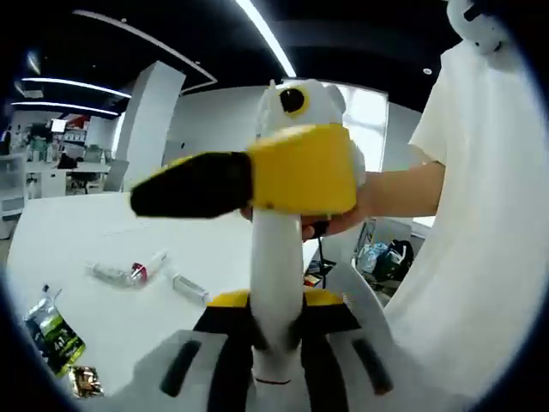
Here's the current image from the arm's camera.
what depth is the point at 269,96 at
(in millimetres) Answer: 133 mm
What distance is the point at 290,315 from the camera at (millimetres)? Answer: 77 mm
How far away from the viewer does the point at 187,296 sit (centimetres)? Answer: 31.7 cm
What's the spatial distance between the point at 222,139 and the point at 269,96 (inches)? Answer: 124.3 in
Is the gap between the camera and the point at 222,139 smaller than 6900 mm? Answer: yes
